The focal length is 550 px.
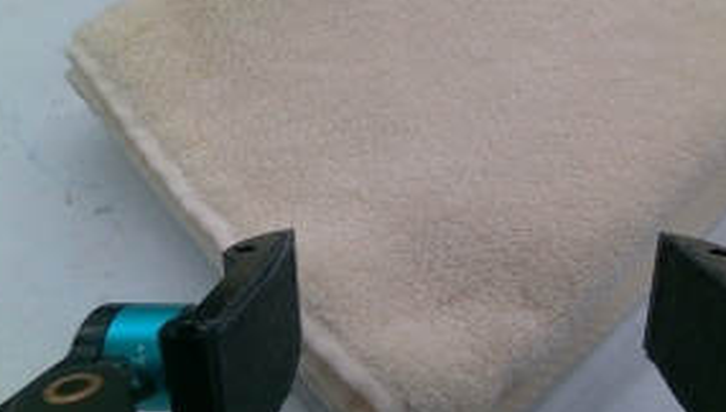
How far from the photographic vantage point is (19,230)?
19.2cm

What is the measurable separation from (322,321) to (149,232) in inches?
3.39

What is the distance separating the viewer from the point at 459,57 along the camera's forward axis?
18.1 cm

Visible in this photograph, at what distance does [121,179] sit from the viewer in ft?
0.660

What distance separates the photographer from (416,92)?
0.173 metres

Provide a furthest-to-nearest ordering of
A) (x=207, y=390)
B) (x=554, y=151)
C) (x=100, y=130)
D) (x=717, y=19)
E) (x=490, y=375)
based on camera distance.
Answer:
1. (x=100, y=130)
2. (x=717, y=19)
3. (x=554, y=151)
4. (x=490, y=375)
5. (x=207, y=390)

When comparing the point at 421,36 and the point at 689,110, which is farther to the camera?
the point at 421,36

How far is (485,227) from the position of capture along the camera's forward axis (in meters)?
0.139

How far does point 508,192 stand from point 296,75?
0.079 meters

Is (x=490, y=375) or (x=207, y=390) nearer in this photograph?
(x=207, y=390)

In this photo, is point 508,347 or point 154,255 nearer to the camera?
point 508,347

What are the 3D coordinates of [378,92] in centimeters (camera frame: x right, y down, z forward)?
(0.5, -3.5, 17.5)

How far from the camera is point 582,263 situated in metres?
0.131

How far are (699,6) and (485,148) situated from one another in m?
0.100

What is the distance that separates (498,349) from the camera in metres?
0.121

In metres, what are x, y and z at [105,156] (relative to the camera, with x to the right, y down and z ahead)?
(-0.091, -0.017, 0.209)

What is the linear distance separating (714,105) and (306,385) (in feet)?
0.463

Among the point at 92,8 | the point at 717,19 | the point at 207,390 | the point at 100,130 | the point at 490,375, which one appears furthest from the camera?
the point at 92,8

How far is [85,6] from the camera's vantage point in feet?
0.900

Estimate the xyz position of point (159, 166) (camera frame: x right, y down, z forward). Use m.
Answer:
(-0.057, -0.011, 0.164)

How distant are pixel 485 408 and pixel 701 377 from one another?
0.160 feet

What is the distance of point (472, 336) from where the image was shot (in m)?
0.123

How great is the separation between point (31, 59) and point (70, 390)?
22.7cm
